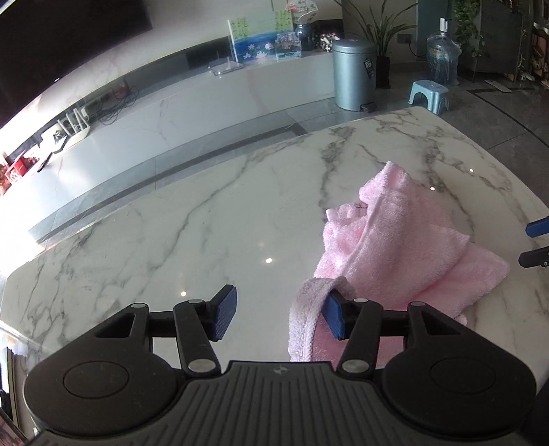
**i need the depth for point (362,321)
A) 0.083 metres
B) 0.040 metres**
A

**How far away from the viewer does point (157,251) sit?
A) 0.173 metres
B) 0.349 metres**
B

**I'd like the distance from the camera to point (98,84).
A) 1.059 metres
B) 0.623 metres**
A

